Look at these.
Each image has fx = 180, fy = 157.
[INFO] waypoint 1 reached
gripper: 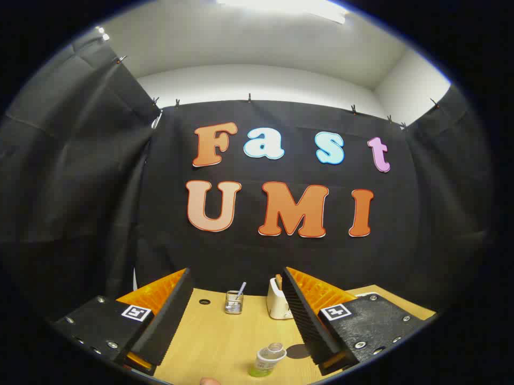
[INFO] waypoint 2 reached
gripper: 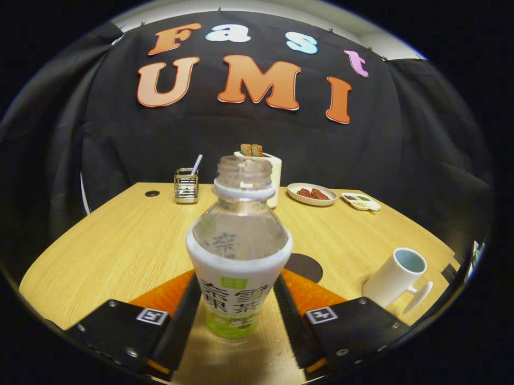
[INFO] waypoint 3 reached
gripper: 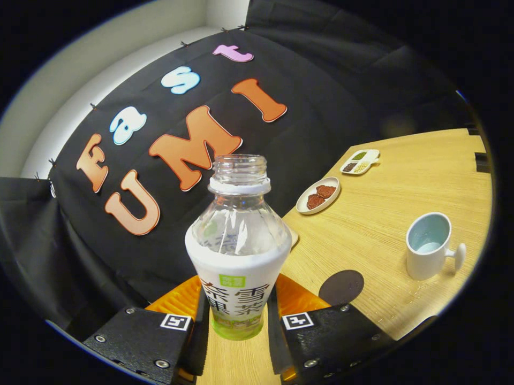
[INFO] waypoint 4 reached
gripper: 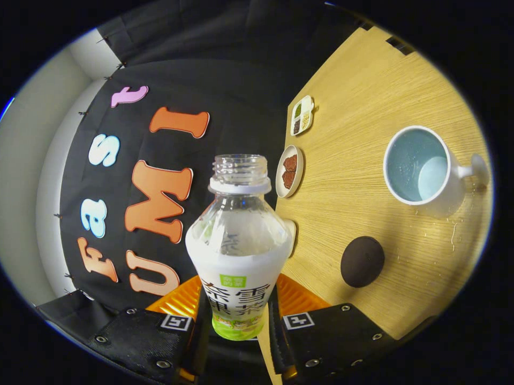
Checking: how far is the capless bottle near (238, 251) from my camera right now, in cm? Around 7.4 cm.
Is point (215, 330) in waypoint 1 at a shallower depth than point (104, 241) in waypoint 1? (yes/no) yes
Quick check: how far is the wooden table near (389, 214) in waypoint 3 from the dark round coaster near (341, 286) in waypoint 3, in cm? About 22.8 cm, straight-line.
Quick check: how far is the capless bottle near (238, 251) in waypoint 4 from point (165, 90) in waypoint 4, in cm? Straight line: 109.4 cm.
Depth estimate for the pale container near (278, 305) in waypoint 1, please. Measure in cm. It's about 51.5 cm away.
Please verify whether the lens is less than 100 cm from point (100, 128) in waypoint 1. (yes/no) yes
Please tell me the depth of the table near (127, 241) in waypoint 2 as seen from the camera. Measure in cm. It's 27.0 cm away.
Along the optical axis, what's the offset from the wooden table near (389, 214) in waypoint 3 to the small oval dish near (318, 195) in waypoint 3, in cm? 33.8 cm behind.
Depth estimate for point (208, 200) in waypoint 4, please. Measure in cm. About 71.2 cm from the camera.
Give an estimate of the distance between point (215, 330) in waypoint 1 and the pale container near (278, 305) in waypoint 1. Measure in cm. Looks like 25.7 cm.
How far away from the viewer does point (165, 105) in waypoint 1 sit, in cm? Around 112.5 cm.
